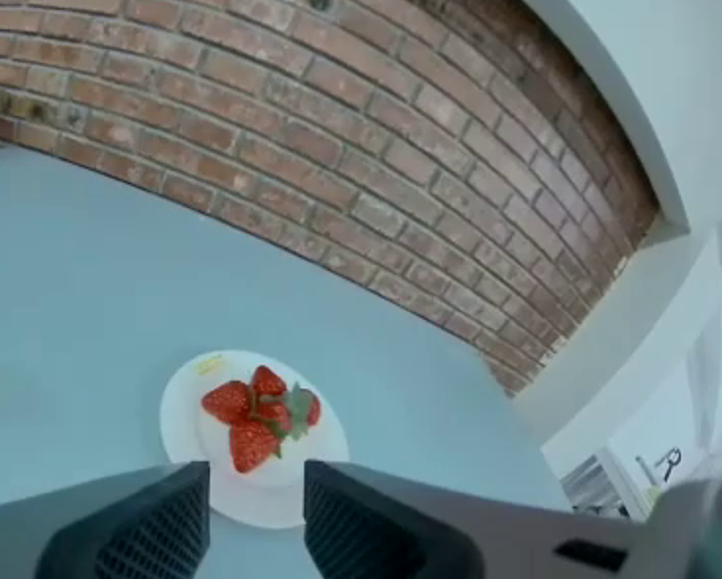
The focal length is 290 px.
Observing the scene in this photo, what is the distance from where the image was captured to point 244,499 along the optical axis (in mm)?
139

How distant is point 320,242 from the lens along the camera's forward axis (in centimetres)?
58.7

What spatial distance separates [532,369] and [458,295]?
0.45 metres

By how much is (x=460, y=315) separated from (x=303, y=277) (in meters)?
0.43

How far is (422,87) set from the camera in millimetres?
509

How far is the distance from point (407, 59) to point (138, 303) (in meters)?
0.57

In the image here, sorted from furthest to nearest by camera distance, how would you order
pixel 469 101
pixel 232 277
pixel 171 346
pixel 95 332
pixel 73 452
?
pixel 469 101 → pixel 232 277 → pixel 171 346 → pixel 95 332 → pixel 73 452

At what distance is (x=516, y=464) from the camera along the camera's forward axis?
435 millimetres

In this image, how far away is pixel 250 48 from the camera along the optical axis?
1.332 ft

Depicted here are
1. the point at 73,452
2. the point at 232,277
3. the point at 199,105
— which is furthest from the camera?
the point at 199,105

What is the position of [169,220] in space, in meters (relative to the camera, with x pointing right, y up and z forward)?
(-0.294, 0.119, 0.401)

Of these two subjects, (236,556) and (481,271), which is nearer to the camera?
(236,556)

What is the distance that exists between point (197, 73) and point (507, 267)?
75.3 centimetres

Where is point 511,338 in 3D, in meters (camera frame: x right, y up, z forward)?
(0.424, -0.128, 0.840)

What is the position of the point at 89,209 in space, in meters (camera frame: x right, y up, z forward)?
(-0.366, 0.128, 0.297)

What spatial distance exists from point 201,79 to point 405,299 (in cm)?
59.4

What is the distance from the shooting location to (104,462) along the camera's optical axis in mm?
109

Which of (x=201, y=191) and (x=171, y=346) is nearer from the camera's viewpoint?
(x=171, y=346)

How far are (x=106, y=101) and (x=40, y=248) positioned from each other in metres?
0.36

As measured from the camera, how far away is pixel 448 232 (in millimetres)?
648

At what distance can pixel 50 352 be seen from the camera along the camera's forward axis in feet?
0.43

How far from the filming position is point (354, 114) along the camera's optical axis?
1.648 feet

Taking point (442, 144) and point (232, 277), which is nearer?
point (232, 277)
